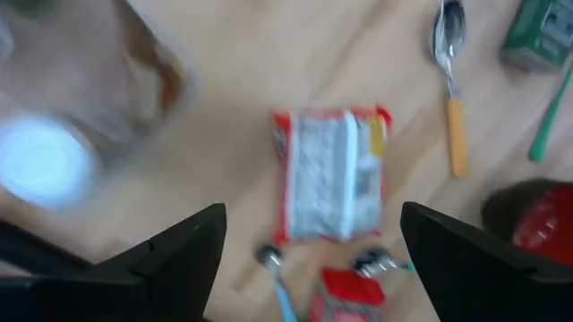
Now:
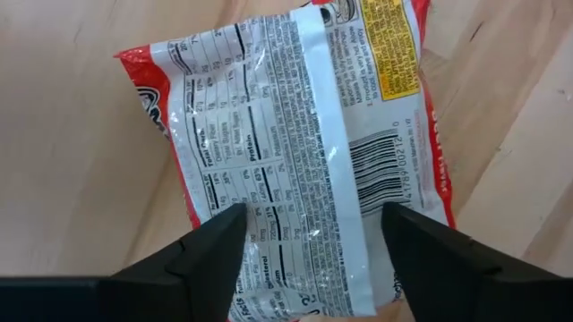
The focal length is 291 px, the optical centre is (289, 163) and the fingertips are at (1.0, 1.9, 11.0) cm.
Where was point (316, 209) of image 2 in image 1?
[338, 189]
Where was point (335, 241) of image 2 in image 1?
[342, 202]
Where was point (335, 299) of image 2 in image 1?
[336, 225]
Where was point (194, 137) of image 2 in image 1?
[299, 155]
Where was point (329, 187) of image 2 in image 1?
[345, 183]
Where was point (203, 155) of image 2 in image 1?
[301, 163]
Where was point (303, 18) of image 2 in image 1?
[351, 121]
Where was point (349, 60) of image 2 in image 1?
[363, 140]
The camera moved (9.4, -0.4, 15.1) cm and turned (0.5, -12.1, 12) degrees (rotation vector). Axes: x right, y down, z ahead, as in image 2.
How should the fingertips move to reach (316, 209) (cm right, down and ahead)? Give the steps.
In image 1: (338, 189)
Lens distortion: small
With the camera's turn undone = (338, 189) rotated by (-0.5, 12.1, -12) degrees = (409, 175)
Shift in x = 409 - 316 = 93 px
Pixels from centre = 409 - 289 = 120 px
Depth = (focal length * move right - pixels from centre * move ahead) / shift = (291 * 9.4 - 120 * 15.1) / 93 = (2735.4 - 1812) / 93 = 923.4 / 93 = 9.9 cm
Right of the camera = (x - centre x) * depth / focal length = (316 - 289) * 9.9 / 291 = 0.9 cm
Down from the camera = (y - centre y) * depth / focal length = (209 - 163) * 9.9 / 291 = 1.6 cm
From the fingertips = (right, down, depth) - fingertips = (0.9, 1.6, 9.9) - (1.0, 1.9, 11.0) = (-0.1, -0.3, -1.1) cm
If I closed now, would that point be between the fingertips? yes
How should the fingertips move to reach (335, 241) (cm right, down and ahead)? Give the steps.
In image 1: (342, 202)
Lens distortion: small
With the camera's turn undone = (342, 202) rotated by (-0.5, 12.1, -12) degrees = (417, 188)
Shift in x = 417 - 335 = 82 px
Pixels from centre = 417 - 289 = 128 px
Depth = (focal length * move right - pixels from centre * move ahead) / shift = (291 * 9.4 - 128 * 15.1) / 82 = (2735.4 - 1932.8) / 82 = 802.6 / 82 = 9.8 cm
Right of the camera = (x - centre x) * depth / focal length = (335 - 289) * 9.8 / 291 = 1.5 cm
Down from the camera = (y - centre y) * depth / focal length = (241 - 163) * 9.8 / 291 = 2.6 cm
From the fingertips = (right, down, depth) - fingertips = (1.5, 2.6, 9.8) - (1.0, 1.9, 11.0) = (0.5, 0.7, -1.2) cm
If I closed now, would that point be between the fingertips? yes
